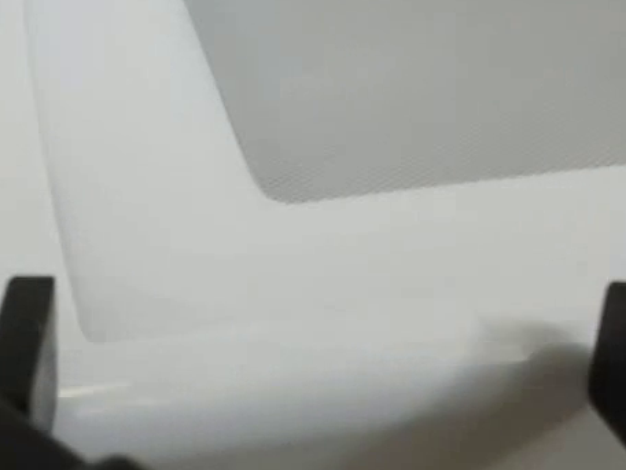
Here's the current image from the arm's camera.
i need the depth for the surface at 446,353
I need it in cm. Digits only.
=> 17.6
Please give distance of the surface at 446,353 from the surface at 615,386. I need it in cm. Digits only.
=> 2.6
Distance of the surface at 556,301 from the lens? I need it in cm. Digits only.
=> 18.7
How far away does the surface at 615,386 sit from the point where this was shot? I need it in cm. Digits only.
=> 16.4
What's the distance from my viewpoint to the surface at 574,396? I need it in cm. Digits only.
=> 18.4
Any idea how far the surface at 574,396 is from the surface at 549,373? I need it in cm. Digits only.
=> 0.8
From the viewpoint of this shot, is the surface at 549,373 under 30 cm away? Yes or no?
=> yes
